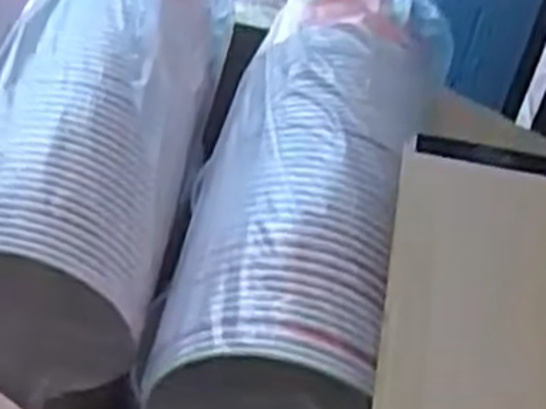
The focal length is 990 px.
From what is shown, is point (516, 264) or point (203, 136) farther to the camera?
point (203, 136)

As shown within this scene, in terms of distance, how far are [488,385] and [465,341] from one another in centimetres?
3.4

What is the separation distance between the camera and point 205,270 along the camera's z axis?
656 millimetres

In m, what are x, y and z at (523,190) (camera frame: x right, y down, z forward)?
(0.160, -0.009, 0.663)

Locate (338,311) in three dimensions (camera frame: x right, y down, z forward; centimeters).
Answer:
(4.0, 6.6, 62.5)

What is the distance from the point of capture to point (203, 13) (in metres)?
0.867

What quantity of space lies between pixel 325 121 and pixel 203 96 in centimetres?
19.1

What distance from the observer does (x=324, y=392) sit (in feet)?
2.041

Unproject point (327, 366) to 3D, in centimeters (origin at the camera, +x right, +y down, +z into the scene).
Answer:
(3.1, 9.4, 58.5)

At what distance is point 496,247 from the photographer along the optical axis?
0.636 meters

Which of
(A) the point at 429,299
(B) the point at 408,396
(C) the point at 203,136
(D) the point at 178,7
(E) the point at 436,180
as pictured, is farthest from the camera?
(C) the point at 203,136

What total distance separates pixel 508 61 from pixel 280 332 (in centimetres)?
93.7

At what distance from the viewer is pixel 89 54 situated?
752mm

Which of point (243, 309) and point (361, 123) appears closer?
point (243, 309)

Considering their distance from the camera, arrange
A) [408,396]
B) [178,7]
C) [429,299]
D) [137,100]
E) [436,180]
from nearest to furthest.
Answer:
1. [408,396]
2. [429,299]
3. [436,180]
4. [137,100]
5. [178,7]

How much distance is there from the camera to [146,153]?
0.735 metres

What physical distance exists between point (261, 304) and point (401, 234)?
103mm

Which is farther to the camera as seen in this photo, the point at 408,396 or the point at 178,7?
the point at 178,7

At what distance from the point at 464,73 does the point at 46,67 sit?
84.9 cm

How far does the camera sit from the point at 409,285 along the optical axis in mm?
627

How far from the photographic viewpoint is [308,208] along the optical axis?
2.228ft

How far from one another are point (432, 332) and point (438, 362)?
2.4cm

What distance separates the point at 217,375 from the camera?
2.010ft
